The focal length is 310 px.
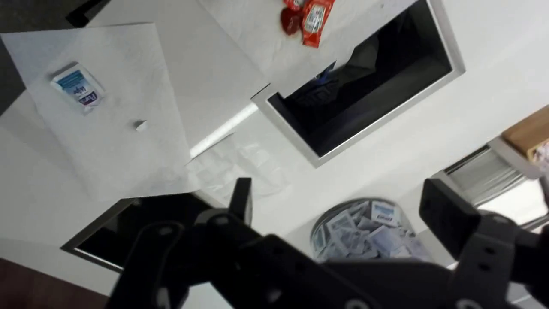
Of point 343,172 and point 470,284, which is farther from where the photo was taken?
point 343,172

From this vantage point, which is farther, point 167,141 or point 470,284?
point 167,141

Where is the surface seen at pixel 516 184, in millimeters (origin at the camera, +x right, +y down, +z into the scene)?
(414, 50, 543)

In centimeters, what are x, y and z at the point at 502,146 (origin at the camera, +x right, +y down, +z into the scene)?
(41.5, -1.8, 57.7)

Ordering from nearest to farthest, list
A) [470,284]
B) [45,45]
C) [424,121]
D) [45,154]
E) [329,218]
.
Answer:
[470,284] < [45,45] < [45,154] < [424,121] < [329,218]

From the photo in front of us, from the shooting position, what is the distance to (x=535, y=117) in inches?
22.43

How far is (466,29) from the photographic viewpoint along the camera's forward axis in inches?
17.85

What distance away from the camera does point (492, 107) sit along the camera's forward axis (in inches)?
21.66

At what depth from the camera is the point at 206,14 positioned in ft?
1.266

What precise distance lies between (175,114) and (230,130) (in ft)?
0.275

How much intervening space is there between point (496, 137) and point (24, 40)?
2.469 ft

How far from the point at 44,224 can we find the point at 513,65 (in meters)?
0.832

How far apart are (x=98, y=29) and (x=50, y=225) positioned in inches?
14.86

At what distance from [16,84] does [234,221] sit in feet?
1.467

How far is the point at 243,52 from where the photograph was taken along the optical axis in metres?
0.422

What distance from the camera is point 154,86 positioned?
431 mm

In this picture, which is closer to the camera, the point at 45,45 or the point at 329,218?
the point at 45,45

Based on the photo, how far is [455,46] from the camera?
18.37 inches

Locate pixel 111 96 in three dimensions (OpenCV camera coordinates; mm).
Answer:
(-225, -81, 430)

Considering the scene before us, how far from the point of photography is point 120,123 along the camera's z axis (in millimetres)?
456

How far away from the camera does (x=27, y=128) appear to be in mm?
440

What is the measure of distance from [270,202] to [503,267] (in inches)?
20.88

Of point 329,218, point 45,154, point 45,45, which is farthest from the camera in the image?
point 329,218
